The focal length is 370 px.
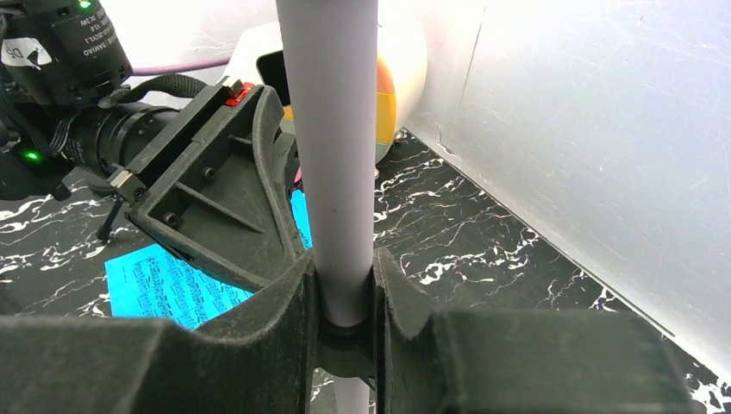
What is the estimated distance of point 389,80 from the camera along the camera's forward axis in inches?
19.54

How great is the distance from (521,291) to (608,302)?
10.9 centimetres

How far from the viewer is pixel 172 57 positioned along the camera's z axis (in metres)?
0.709

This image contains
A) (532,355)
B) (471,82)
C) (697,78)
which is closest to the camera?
(532,355)

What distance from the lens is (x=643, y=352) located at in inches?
1.25

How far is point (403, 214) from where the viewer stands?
58.7 centimetres

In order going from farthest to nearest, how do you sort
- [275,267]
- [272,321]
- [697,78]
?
[697,78]
[275,267]
[272,321]

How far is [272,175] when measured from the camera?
20.0 cm

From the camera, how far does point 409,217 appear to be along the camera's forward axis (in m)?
0.581

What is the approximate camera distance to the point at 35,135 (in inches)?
8.78

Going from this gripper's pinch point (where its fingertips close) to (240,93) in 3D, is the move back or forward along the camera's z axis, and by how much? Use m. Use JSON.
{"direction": "forward", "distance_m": 0.061}

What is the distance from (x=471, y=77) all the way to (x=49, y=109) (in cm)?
54.4

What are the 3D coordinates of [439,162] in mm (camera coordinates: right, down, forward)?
(133, -88, 682)

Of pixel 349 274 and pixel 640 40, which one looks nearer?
pixel 349 274

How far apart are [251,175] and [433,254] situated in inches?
15.01

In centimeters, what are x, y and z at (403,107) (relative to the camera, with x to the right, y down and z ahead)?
(5.6, -15.3, 55.3)

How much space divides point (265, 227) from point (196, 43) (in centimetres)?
69.7

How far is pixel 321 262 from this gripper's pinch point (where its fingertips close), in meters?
0.039

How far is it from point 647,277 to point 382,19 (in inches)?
19.22

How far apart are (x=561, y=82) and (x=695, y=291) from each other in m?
0.292

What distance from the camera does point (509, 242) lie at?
547 millimetres

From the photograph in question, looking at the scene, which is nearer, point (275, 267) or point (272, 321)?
point (272, 321)

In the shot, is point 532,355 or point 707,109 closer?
point 532,355

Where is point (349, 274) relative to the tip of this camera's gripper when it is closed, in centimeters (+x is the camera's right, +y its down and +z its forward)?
(0.3, 0.1, -3.8)

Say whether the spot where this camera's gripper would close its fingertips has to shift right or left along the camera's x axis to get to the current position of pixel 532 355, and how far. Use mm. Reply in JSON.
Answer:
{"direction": "right", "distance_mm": 22}

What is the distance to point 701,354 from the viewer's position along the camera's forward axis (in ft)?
1.400

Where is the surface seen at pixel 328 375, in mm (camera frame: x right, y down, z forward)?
(-41, 181, 409)
